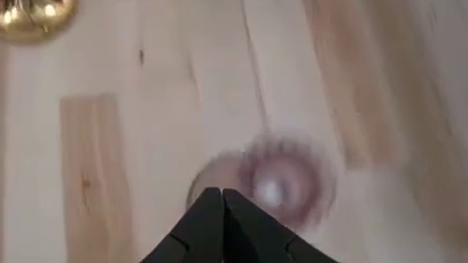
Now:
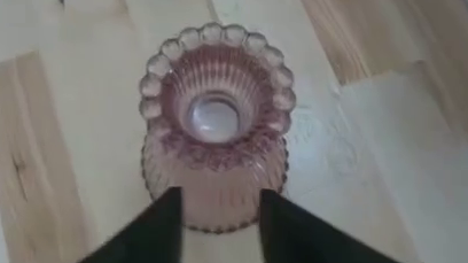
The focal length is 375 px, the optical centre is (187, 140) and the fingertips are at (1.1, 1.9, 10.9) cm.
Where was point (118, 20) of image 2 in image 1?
[186, 82]
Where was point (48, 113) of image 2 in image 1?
[117, 145]
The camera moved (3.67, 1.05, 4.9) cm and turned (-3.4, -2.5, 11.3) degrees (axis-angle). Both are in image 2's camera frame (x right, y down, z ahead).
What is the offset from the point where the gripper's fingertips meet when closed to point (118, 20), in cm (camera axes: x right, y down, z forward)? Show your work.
Same point in image 1: (186, 82)
Lens distortion: small
Without the rotation = (186, 82) rotated by (3.4, 2.5, -11.3) degrees = (189, 59)
Parallax in x = 189 - 118 = 71 px
Pixels from centre = 189 - 187 = 2 px
Depth = (focal length × move right - pixels from centre × move ahead) / parallax = (375 × 3.67 - 2 × 4.9) / 71 = (1376.25 - 9.8) / 71 = 1366.45 / 71 = 19.2 cm
Right of the camera = (x - centre x) × depth / focal length = (118 - 187) × 19.2 / 375 = -3.5 cm
Down from the camera = (y - centre y) × depth / focal length = (20 - 140) × 19.2 / 375 = -6.1 cm
From the fingertips = (right, down, depth) - fingertips = (-3.5, -6.1, 19.2) - (1.1, 1.9, 10.9) = (-4.6, -8.0, 8.3) cm
Would the fingertips close on that exact spot? no
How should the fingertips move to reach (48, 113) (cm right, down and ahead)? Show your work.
Same point in image 1: (117, 145)
Lens distortion: small
Without the rotation = (117, 145) rotated by (3.4, 2.5, -11.3) degrees = (134, 135)
Parallax in x = 134 - 48 = 86 px
Pixels from centre = 134 - 187 = -53 px
Depth = (focal length × move right - pixels from centre × move ahead) / parallax = (375 × 3.67 - (-53) × 4.9) / 86 = (1376.25 - (-259.7)) / 86 = 1635.95 / 86 = 19.0 cm
Right of the camera = (x - centre x) × depth / focal length = (48 - 187) × 19.0 / 375 = -7.0 cm
Down from the camera = (y - centre y) × depth / focal length = (113 - 140) × 19.0 / 375 = -1.4 cm
From the fingertips = (right, down, depth) - fingertips = (-7.0, -1.4, 19.0) - (1.1, 1.9, 10.9) = (-8.1, -3.3, 8.1) cm
Would the fingertips close on that exact spot? no
